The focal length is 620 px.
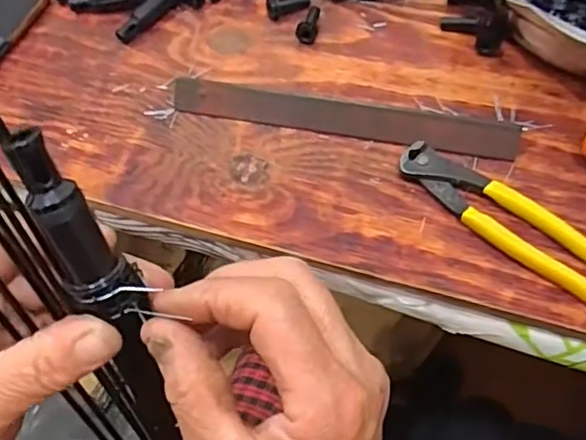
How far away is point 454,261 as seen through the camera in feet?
1.350

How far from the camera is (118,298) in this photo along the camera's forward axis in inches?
8.93

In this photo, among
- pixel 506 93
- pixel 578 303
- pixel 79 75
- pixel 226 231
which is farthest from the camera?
pixel 79 75

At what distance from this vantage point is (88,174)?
0.477 meters

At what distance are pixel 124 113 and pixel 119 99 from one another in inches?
0.66

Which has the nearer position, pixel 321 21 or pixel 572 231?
pixel 572 231

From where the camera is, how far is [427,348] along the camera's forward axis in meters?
1.105

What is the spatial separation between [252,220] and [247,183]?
1.32 inches

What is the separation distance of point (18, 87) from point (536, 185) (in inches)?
16.99

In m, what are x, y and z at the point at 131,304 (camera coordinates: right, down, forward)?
(-0.060, 0.032, 0.231)

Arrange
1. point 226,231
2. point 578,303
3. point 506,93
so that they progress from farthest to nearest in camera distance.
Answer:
point 506,93 → point 226,231 → point 578,303

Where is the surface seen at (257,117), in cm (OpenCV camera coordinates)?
(-2.8, -8.2, 49.0)

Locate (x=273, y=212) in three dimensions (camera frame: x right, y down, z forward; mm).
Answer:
(-14, -5, 444)

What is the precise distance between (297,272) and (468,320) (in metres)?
0.220

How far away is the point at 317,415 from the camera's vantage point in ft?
0.675

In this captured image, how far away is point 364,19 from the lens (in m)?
0.543

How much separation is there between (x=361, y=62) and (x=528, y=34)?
134 mm

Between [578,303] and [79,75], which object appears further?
[79,75]

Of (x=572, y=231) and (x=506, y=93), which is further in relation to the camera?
(x=506, y=93)

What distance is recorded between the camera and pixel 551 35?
0.475m

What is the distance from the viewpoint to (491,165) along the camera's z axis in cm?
44.9

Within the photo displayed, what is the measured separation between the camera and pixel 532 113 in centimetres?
47.3

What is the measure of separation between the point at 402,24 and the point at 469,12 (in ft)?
0.189
